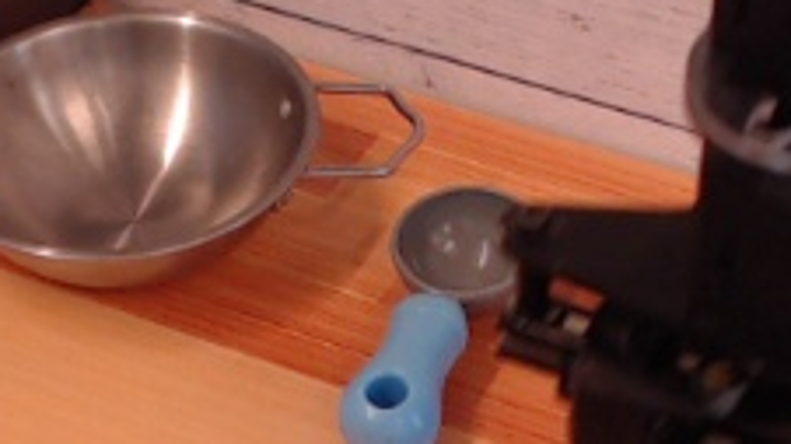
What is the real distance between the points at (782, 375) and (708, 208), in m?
0.030
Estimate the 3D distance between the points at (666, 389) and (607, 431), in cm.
1.2
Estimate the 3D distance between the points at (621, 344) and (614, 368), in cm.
0.5
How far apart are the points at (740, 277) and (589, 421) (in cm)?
4.5
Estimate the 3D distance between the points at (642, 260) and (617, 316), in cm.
1.2
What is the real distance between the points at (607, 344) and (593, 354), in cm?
0.3
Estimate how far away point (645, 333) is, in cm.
35.1
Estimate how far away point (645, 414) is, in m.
0.351
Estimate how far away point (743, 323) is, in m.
0.329
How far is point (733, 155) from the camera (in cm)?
29.8
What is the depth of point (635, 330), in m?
0.350
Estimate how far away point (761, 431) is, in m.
0.352
